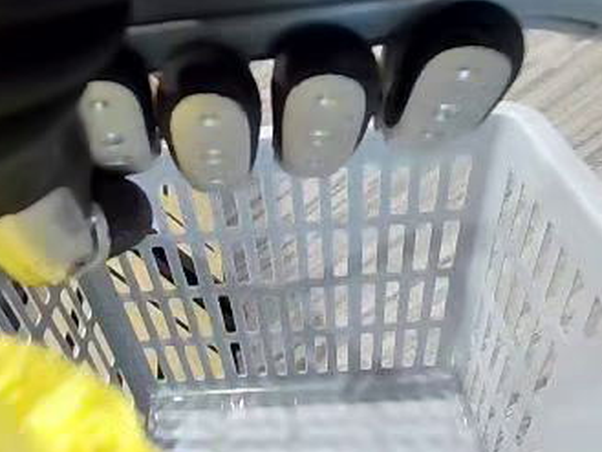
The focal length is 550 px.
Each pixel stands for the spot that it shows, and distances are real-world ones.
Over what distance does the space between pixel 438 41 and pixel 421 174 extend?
216 mm

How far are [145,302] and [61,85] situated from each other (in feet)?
0.942

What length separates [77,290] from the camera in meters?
0.306

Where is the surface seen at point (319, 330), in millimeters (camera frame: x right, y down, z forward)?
(11, 69, 381)

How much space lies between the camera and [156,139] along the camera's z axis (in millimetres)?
95

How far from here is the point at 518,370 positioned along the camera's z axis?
30.1 cm

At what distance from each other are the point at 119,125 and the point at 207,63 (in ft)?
0.061

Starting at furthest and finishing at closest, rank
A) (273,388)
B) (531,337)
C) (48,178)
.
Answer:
(273,388)
(531,337)
(48,178)

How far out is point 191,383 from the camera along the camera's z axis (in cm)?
38.7

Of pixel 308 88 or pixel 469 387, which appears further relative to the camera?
pixel 469 387

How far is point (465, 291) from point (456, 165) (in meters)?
0.094

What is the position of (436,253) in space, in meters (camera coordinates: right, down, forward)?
(0.075, 0.015, 0.331)

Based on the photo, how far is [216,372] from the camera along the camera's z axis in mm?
385

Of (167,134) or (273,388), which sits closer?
(167,134)

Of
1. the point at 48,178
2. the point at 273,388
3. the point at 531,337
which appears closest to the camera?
the point at 48,178

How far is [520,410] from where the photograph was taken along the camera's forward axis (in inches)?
12.06

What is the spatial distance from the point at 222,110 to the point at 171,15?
16 mm

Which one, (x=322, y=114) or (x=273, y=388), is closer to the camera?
(x=322, y=114)

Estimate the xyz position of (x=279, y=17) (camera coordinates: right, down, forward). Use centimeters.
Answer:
(-0.3, -3.1, 7.9)

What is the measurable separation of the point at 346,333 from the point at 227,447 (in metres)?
0.111

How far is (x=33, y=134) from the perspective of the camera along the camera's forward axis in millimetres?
62

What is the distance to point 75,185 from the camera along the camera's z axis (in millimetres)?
82

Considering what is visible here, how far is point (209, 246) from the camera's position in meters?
0.316
